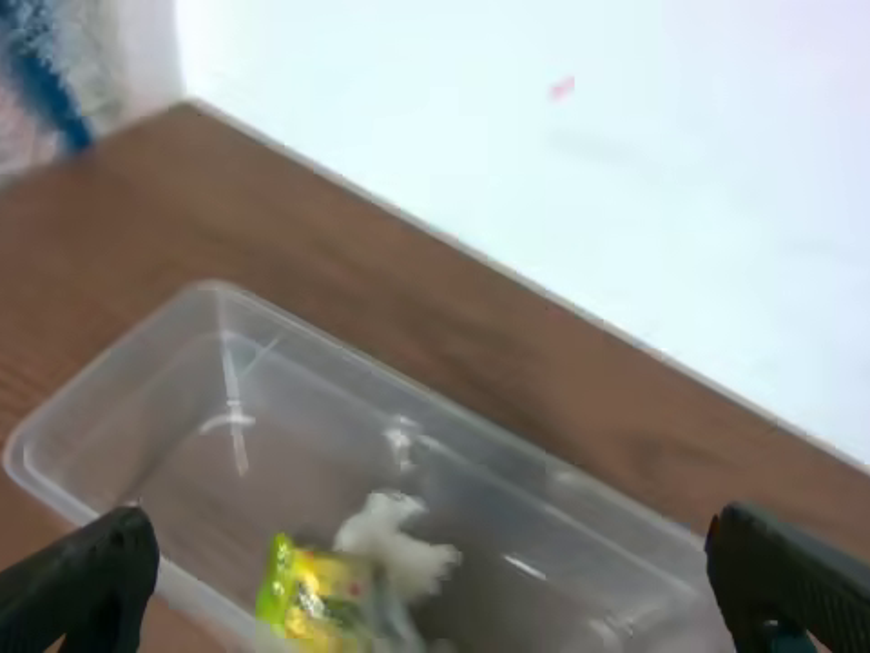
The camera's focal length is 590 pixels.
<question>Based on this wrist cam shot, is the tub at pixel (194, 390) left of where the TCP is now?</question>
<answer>Yep</answer>
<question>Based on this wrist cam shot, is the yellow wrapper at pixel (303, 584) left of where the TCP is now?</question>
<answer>Yep</answer>
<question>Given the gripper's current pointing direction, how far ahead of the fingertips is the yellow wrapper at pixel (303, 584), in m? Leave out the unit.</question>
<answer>0.136</answer>
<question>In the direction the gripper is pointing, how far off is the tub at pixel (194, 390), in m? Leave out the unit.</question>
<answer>0.219</answer>
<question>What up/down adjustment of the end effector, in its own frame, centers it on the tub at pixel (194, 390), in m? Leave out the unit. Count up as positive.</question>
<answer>-0.111</answer>
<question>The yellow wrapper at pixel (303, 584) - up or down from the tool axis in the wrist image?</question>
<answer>down</answer>
